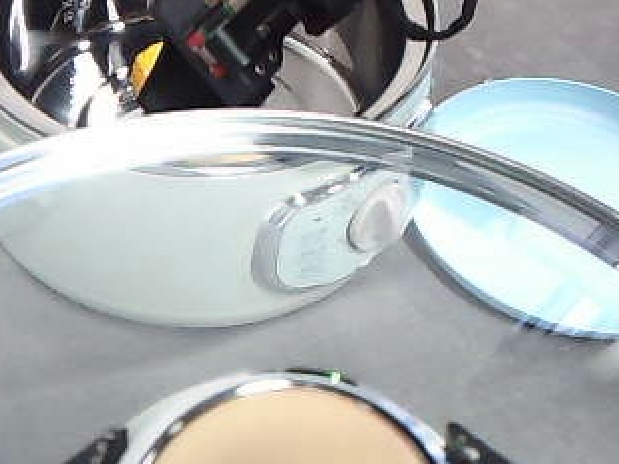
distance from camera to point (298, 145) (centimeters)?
I'd say 21 centimeters.

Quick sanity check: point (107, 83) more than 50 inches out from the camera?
no

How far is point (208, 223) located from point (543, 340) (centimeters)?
Best guess: 21 centimeters.

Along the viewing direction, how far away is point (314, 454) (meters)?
About 0.10 meters from the camera.

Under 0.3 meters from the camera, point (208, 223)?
no

